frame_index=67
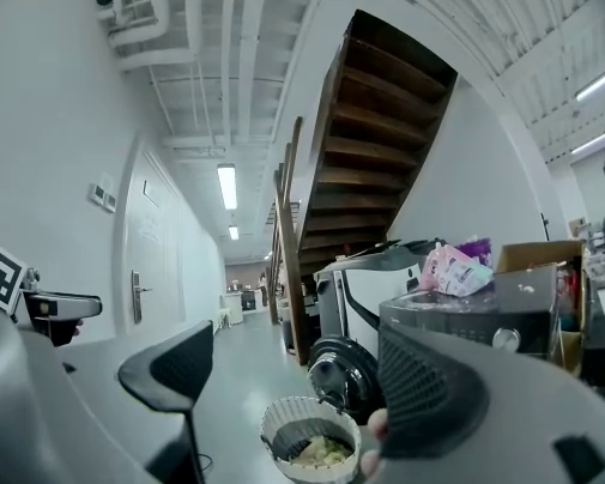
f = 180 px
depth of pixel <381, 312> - 0.7m
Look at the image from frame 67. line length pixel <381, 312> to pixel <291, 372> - 1.5m
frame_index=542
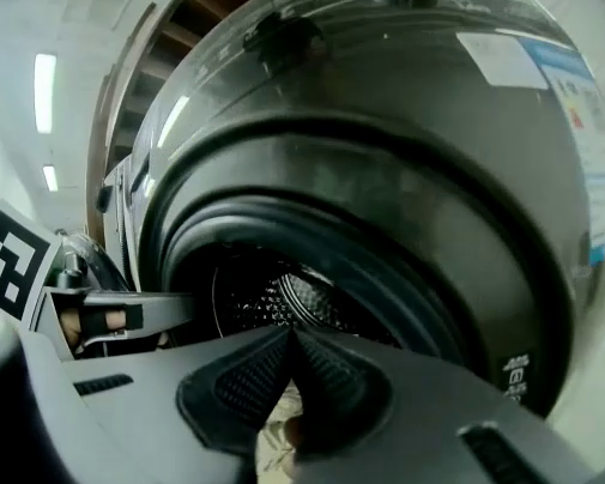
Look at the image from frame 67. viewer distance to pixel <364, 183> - 1.6m
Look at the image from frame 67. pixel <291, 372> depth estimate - 1.6m
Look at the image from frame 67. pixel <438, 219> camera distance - 1.6m
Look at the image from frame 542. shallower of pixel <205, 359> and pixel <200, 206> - Pixel <205, 359>
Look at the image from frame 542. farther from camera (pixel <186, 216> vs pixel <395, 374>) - Pixel <186, 216>
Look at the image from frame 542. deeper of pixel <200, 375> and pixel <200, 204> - Pixel <200, 204>
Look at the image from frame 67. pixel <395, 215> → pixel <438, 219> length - 0.6m
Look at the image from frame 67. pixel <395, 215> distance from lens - 2.1m
